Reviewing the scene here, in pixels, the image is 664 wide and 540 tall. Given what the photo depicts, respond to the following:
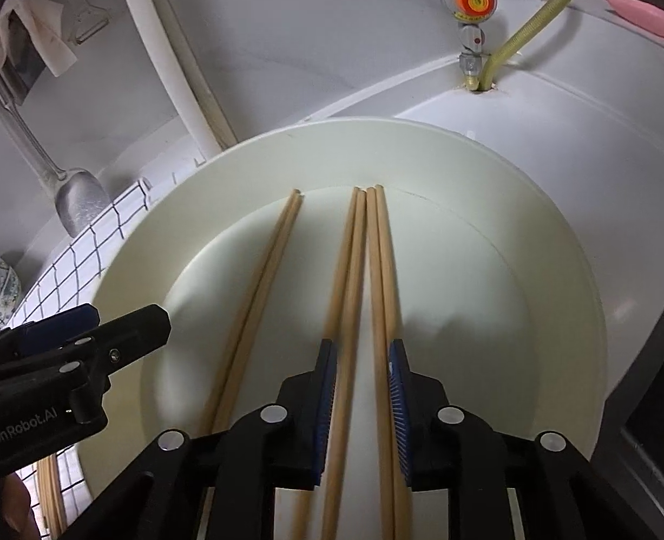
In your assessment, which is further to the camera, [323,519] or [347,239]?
[347,239]

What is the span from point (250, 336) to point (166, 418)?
85 mm

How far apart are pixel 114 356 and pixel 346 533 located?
13.2cm

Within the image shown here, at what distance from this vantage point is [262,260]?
0.755 ft

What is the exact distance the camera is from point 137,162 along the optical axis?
462 mm

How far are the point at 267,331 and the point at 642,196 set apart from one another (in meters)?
0.341

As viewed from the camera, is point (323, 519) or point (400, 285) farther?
point (400, 285)

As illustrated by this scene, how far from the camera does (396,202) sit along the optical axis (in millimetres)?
229

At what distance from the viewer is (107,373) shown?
9.8 centimetres

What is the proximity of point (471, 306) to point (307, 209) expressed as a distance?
0.140 metres

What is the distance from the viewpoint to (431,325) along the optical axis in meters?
0.176

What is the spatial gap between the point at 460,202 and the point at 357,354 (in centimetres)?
11.6

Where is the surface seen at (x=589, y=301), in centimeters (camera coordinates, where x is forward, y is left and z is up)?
(10.6, -10.4, -1.3)

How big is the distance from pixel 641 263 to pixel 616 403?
116 millimetres

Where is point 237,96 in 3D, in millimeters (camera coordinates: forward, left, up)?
(257, 86, 152)

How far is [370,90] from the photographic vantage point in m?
0.314

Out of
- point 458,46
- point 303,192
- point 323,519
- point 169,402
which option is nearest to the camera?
point 323,519

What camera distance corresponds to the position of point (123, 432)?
0.547 ft

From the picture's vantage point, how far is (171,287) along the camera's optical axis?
0.813 feet

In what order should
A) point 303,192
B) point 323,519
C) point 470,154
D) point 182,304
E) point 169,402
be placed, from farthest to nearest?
point 303,192 > point 182,304 > point 169,402 > point 470,154 > point 323,519

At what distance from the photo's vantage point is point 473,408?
145 millimetres

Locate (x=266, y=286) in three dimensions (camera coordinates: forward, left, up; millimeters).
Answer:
(218, 44, -11)

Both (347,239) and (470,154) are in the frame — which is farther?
(347,239)
